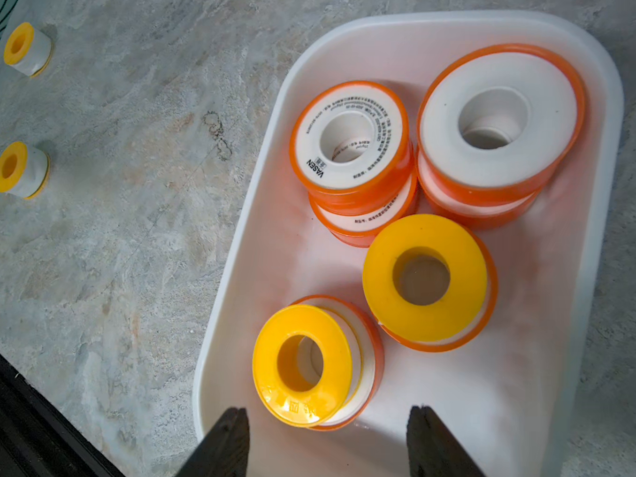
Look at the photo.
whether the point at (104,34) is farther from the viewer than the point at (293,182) yes
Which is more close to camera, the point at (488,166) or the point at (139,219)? the point at (488,166)
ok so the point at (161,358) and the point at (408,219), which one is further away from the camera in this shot the point at (161,358)
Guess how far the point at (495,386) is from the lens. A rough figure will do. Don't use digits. seven inches
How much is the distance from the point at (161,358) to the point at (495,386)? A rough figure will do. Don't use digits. ten inches
